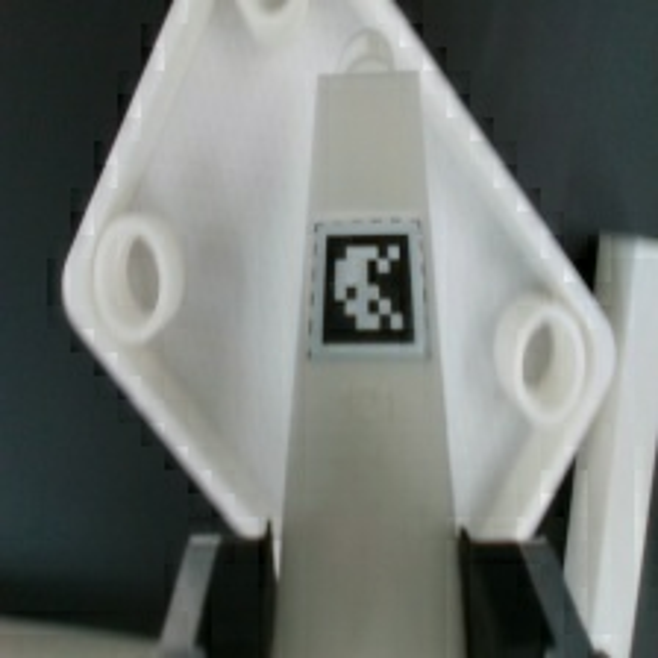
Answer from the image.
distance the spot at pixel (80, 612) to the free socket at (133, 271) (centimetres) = 11.1
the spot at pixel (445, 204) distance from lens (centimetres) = 23.4
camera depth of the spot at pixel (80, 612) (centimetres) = 25.3
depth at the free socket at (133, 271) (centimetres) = 23.2
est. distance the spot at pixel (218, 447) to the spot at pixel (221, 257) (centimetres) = 5.6
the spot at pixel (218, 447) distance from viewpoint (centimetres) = 24.3
